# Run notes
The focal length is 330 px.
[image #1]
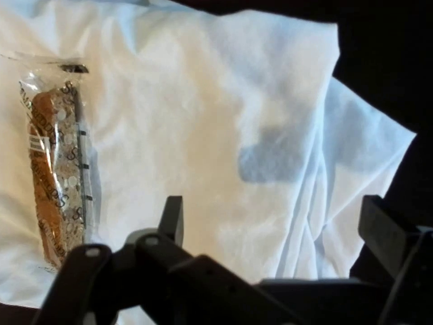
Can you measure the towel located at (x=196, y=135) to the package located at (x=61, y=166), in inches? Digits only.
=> 3.6
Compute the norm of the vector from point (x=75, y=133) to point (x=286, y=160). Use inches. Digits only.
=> 5.5
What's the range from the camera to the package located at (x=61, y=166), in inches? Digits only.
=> 8.6
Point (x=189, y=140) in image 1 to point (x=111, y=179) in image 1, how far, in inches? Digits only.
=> 2.5
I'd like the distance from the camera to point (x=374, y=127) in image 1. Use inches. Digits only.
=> 8.1
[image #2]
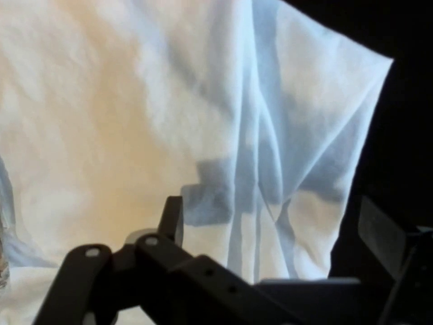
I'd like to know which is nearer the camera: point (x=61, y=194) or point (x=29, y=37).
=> point (x=29, y=37)
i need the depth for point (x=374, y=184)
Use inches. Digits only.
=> 6.7
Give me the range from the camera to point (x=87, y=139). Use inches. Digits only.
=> 7.1
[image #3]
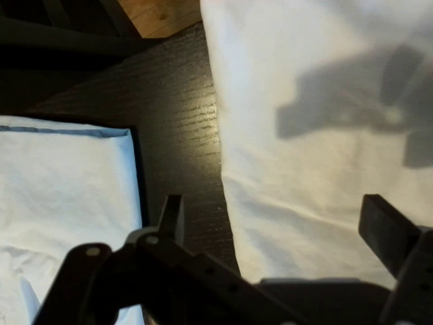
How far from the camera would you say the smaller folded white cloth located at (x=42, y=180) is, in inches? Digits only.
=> 11.8
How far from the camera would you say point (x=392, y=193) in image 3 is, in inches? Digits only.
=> 8.2
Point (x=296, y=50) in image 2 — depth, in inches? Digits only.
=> 5.9
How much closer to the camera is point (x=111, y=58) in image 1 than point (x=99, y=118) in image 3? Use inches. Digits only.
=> 2.9
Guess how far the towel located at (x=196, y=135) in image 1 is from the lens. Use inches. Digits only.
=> 8.6
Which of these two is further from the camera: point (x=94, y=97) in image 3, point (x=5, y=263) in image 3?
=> point (x=5, y=263) in image 3
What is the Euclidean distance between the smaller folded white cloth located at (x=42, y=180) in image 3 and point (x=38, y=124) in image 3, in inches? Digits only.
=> 2.0
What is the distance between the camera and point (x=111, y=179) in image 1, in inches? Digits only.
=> 9.2
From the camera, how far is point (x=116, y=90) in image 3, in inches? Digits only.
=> 10.4
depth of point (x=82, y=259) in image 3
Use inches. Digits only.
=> 4.0
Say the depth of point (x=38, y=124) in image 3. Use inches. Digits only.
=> 11.5
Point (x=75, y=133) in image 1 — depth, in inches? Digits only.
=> 8.7
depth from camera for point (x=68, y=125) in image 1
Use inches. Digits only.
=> 8.5
